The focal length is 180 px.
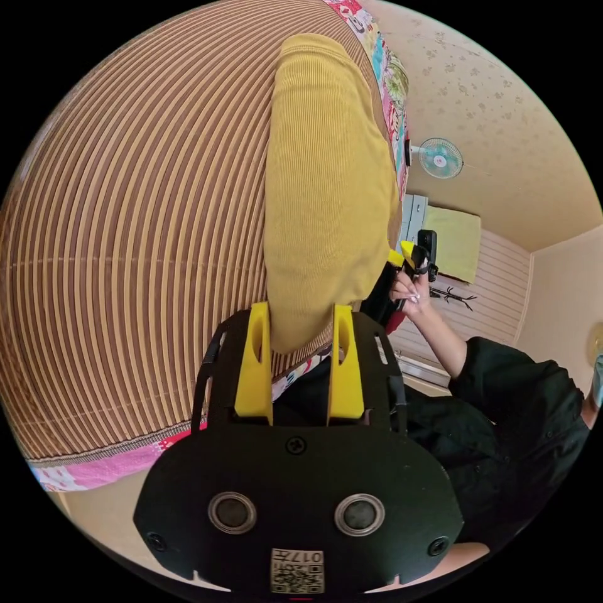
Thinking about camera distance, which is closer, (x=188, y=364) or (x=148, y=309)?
(x=148, y=309)

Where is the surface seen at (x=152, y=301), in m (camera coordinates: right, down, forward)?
(-0.099, -0.004, 0.090)

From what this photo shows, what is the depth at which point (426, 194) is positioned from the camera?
1682 mm

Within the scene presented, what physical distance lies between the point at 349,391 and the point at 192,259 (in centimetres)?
12.6

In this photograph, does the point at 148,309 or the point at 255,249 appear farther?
the point at 255,249

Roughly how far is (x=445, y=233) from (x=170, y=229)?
2.765 m

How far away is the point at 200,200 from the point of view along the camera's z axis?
96 millimetres

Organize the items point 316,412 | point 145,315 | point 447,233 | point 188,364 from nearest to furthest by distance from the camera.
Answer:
point 145,315
point 188,364
point 316,412
point 447,233

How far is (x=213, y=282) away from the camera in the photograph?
0.127 meters

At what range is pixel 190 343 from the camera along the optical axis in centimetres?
12.1

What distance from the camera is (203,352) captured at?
0.133 metres

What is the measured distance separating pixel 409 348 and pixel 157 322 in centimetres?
314.3

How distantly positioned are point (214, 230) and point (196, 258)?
0.079ft

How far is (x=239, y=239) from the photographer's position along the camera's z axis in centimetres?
13.4

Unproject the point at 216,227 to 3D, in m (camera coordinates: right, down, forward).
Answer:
(-0.065, -0.060, 0.114)

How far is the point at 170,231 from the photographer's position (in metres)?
0.087

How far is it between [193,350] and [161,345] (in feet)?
0.096

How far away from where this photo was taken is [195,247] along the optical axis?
106mm

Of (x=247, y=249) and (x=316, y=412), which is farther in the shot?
(x=316, y=412)

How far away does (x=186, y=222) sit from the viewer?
0.093 m

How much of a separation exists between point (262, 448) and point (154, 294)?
110 mm

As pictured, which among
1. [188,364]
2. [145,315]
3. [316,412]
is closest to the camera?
[145,315]

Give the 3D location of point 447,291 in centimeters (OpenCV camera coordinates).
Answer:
(208.4, -24.5, 206.4)
